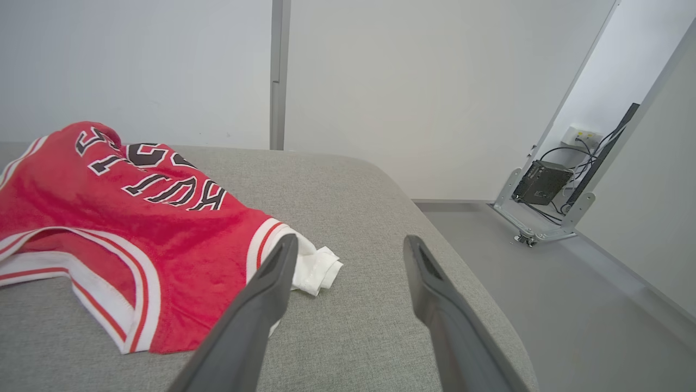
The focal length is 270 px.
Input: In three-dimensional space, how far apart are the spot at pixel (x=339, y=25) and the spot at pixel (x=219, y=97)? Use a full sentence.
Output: Measured point to point, the spot at pixel (x=339, y=25) and the spot at pixel (x=219, y=97) are 32.4 cm apart.
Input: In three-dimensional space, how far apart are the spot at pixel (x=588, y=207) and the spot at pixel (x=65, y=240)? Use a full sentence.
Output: Measured point to point, the spot at pixel (x=588, y=207) and the spot at pixel (x=65, y=240) are 130.7 cm apart.
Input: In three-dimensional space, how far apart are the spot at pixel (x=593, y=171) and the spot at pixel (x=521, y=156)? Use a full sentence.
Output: Measured point to point, the spot at pixel (x=593, y=171) and the spot at pixel (x=521, y=156) are 38.3 cm apart.
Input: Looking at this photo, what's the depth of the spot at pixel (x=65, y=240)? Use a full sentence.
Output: From the lens, the spot at pixel (x=65, y=240) is about 20.1 cm away.
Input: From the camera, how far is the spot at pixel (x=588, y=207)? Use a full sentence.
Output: The distance from the camera to the spot at pixel (x=588, y=207) is 93.2 cm.
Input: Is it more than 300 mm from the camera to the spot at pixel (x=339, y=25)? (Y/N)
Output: Y
